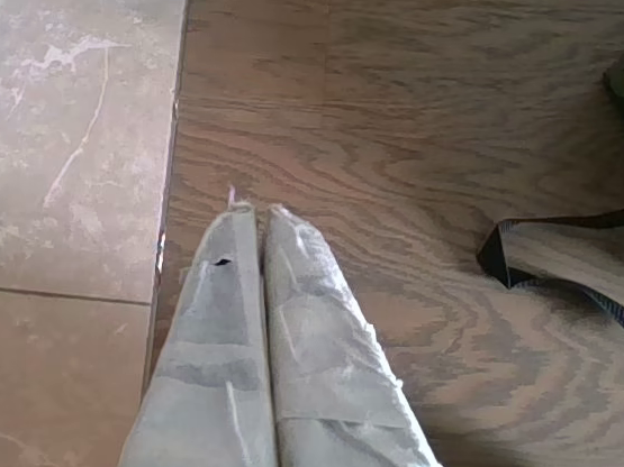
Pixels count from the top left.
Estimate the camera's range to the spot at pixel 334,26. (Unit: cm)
67.7 centimeters

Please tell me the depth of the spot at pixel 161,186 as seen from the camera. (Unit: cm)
62.6 centimeters

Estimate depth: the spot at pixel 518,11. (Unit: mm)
705 millimeters

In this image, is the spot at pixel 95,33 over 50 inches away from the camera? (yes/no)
no

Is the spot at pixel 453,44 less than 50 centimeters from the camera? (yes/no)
no

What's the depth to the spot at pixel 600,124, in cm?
69.8 centimeters

